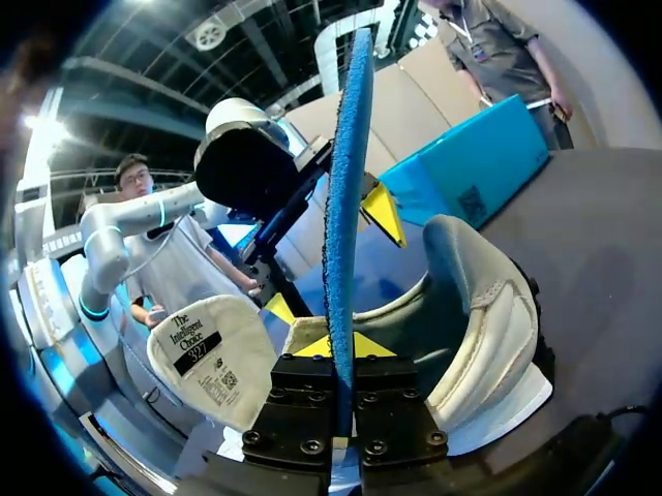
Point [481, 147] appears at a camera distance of 0.255 meters.
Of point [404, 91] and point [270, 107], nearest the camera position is point [404, 91].
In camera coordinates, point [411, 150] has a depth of 1.979 meters.
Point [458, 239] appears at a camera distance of 0.084 meters.
